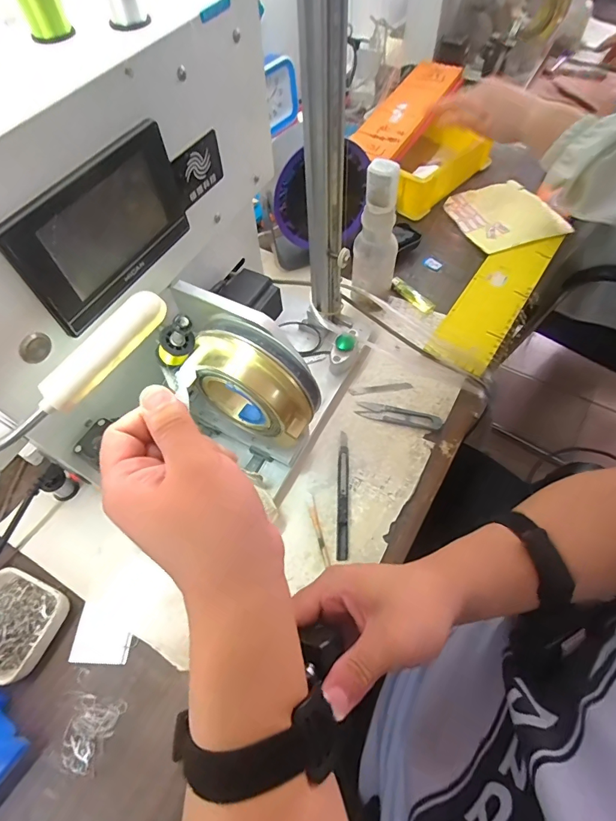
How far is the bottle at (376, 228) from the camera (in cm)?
51.0
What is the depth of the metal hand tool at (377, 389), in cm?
52.6
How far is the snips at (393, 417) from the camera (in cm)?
50.1
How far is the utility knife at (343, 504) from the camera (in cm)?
45.9
